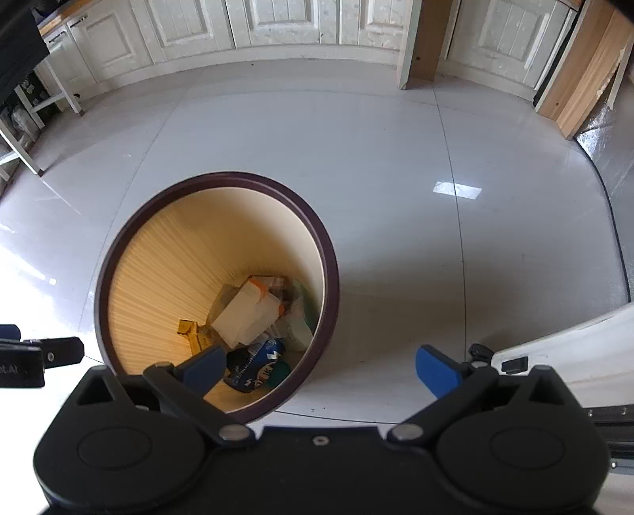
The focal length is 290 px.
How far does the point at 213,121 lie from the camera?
2.253 feet

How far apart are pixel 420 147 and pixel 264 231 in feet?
1.581

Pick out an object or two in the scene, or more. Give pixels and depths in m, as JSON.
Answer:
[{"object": "bin", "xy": [237, 176], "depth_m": 0.281}, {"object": "grey tiled floor", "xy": [396, 178], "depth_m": 0.593}]

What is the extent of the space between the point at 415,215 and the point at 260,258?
32.0 centimetres

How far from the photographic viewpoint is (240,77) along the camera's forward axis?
0.768 m

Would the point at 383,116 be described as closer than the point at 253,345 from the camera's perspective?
No

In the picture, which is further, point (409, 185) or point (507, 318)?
point (409, 185)

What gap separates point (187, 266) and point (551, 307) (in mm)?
674

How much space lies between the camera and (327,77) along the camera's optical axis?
74.3cm

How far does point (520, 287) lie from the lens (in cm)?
49.7

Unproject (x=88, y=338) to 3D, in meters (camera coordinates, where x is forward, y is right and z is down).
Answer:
(0.478, -0.509, 0.138)

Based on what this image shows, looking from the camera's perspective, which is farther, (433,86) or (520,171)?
(433,86)

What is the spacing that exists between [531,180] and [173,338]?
85.1cm

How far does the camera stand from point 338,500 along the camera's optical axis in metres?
0.039

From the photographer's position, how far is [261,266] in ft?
1.462

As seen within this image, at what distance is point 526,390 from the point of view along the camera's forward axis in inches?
2.67

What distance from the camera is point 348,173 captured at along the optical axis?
0.600 meters

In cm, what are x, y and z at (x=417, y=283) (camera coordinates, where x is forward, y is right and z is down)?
(50.8, 16.6, 1.5)
